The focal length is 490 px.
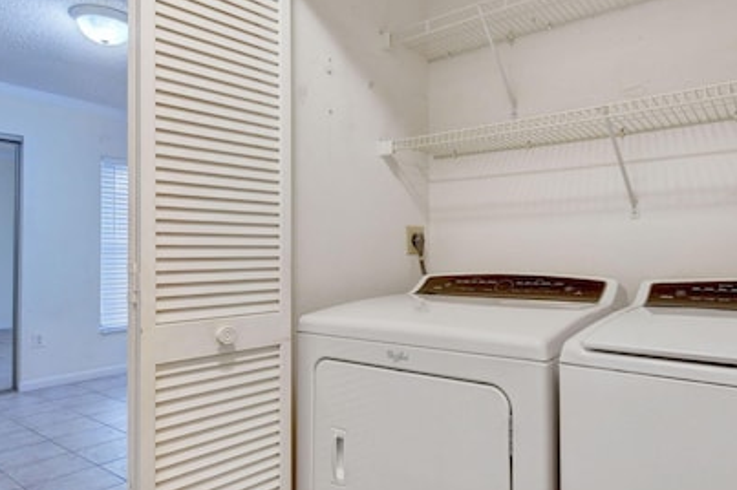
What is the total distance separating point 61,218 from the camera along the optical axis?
5007 millimetres

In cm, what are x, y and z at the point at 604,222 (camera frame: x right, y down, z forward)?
(88, -9, 171)

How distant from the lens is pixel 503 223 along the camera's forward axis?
200 centimetres

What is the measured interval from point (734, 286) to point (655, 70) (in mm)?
822

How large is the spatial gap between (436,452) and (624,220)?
107cm

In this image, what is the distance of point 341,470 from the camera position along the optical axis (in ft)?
4.61

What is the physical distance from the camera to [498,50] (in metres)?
2.02

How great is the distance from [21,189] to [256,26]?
4398mm

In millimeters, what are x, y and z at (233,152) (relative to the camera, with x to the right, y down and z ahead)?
(-359, -254, 1369)

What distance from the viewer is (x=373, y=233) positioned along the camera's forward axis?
1962 millimetres

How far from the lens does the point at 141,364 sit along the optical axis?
120 cm

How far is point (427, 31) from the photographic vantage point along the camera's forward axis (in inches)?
80.4

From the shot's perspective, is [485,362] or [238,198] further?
[238,198]

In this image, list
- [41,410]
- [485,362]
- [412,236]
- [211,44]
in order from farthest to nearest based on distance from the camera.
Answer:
1. [41,410]
2. [412,236]
3. [211,44]
4. [485,362]

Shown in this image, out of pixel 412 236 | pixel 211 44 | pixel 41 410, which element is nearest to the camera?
pixel 211 44

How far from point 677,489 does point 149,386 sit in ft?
3.75

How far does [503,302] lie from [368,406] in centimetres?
54

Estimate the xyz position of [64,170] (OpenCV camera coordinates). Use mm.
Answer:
(-2909, -730, 5067)

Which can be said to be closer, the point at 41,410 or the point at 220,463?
the point at 220,463

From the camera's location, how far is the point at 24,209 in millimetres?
4773

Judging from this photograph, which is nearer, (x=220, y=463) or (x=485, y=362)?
(x=485, y=362)

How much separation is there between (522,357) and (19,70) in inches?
194

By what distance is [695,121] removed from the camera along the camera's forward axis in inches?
58.7
